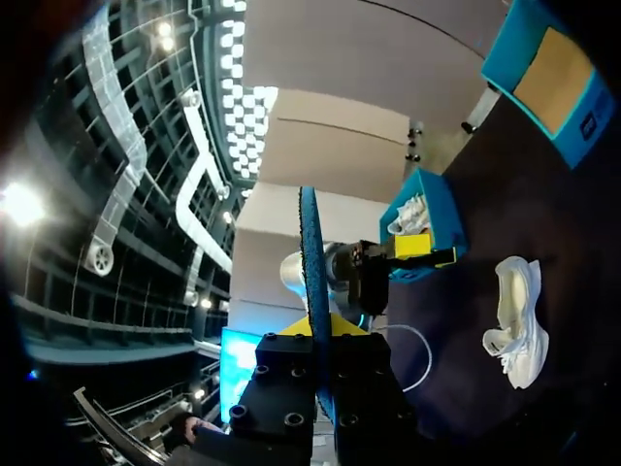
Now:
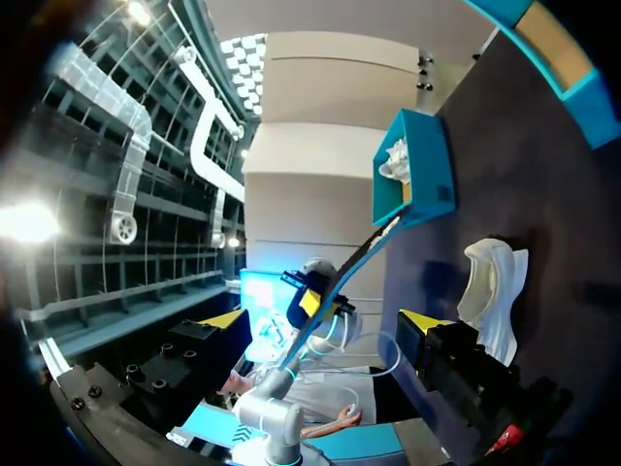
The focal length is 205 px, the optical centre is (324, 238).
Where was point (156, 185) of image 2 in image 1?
[138, 226]
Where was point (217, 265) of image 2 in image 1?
[187, 323]
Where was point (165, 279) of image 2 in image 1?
[133, 324]
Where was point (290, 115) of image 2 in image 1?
[284, 178]
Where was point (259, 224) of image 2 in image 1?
[246, 283]
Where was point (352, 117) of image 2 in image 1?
[342, 187]
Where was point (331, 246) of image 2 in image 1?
hidden
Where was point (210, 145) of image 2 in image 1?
[195, 199]
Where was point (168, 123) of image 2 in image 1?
[161, 165]
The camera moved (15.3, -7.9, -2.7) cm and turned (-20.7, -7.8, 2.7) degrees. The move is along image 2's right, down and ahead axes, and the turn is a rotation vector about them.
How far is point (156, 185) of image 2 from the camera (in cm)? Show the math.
Match in image 1: (138, 226)
Lens distortion: too large to triangulate
Estimated depth ≈ 344.1 cm
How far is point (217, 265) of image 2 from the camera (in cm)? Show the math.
Match in image 1: (187, 323)
Lens distortion: too large to triangulate
Estimated depth ≈ 619.7 cm
